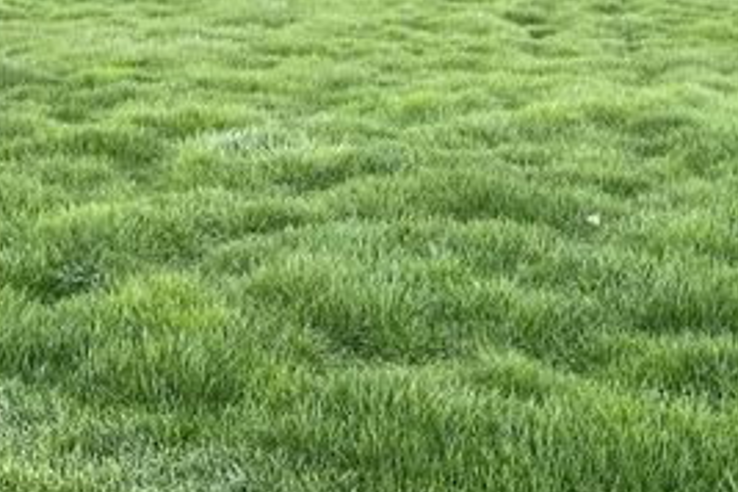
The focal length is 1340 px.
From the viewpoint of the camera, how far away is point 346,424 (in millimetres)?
4032

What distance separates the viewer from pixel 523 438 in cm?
390

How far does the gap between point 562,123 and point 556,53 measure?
302 cm

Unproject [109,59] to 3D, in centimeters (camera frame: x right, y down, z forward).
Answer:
(-195, -141, 1029)

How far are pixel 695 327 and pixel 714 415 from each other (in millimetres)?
900

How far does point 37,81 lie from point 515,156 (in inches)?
153

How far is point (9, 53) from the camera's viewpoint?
10513 mm

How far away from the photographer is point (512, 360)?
175 inches

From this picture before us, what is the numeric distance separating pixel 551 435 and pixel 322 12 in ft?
31.6

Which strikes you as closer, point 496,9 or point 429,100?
point 429,100

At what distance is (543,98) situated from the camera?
8887 millimetres

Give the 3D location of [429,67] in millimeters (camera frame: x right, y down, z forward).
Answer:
(463, -1354, 10154)

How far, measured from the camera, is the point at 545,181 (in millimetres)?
6731

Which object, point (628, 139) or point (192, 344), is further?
point (628, 139)

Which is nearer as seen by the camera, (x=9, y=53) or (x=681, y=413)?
(x=681, y=413)

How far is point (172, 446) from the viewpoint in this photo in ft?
13.0

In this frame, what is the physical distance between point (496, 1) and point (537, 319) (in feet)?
31.9

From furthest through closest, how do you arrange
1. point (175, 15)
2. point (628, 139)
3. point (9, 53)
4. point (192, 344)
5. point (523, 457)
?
point (175, 15) > point (9, 53) > point (628, 139) > point (192, 344) > point (523, 457)

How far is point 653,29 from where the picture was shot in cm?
1227

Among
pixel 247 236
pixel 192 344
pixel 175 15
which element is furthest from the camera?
pixel 175 15

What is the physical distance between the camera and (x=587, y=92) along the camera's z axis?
8954mm

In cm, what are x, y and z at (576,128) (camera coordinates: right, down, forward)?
(124, -70, 794)

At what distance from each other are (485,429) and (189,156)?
11.8ft
